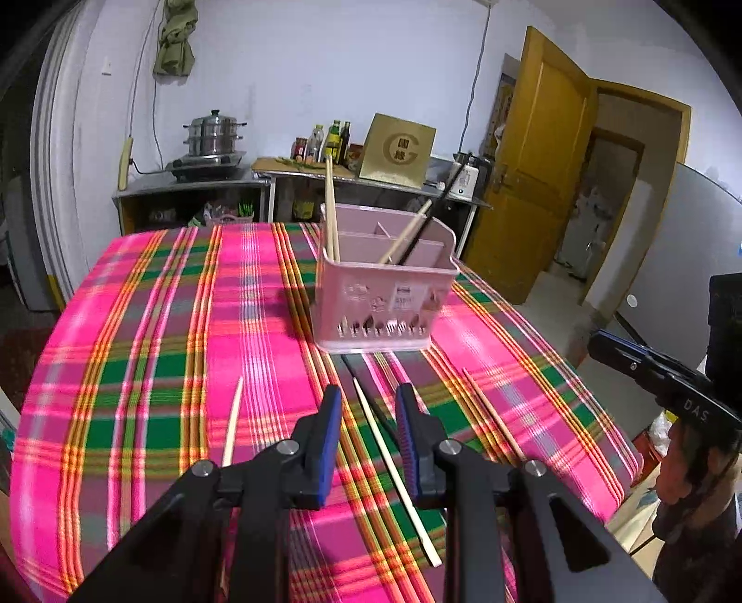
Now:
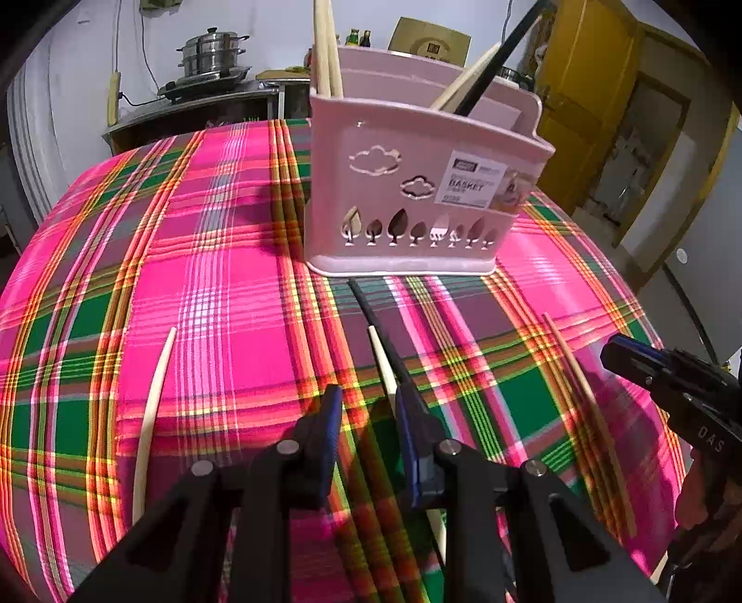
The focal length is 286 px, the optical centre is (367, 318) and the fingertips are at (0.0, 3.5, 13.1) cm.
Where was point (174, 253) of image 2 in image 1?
[229, 332]
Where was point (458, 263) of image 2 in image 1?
[405, 343]
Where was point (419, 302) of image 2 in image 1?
[382, 368]
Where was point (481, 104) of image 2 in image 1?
[418, 245]
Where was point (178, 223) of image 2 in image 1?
[225, 311]
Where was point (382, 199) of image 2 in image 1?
[359, 311]
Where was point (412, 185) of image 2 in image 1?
[375, 302]
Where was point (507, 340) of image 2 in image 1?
[435, 387]
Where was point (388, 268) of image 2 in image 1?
[363, 348]
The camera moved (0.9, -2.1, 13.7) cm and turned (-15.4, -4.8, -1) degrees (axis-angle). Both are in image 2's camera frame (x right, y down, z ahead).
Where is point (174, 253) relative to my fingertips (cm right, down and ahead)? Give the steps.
Match in image 1: (229, 332)
Lens distortion: too large to triangulate
Estimated depth ≈ 17.4 cm
Right of the camera ≈ -14.4 cm
Down from the camera ≈ -4.9 cm
From the fingertips = (right, down, depth) - fingertips = (-14.4, -4.9, 17.4) - (0.0, 3.5, 13.1) = (-14.4, -8.4, 4.3) cm
Between the fingers? no
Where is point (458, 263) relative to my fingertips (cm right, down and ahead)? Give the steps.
Match in image 1: (405, 343)
Lens distortion: too large to triangulate
Estimated depth ≈ 19.3 cm
Right of the camera ≈ 6.5 cm
Down from the camera ≈ -3.9 cm
From the fingertips = (right, down, depth) - fingertips = (6.5, -3.9, 19.3) - (0.0, 3.5, 13.1) = (6.5, -7.4, 6.2) cm
Between the fingers? no
